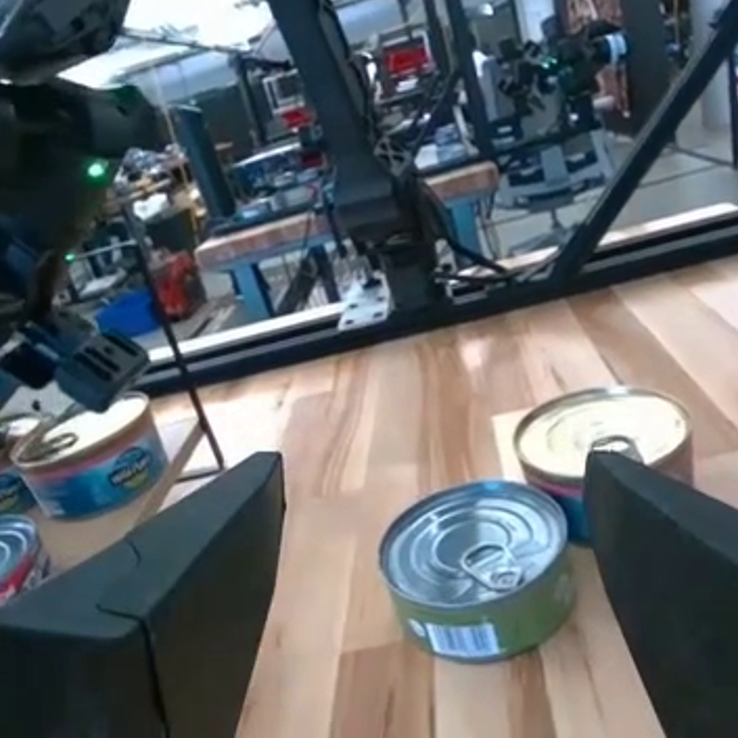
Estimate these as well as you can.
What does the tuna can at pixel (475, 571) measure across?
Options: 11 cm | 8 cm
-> 8 cm
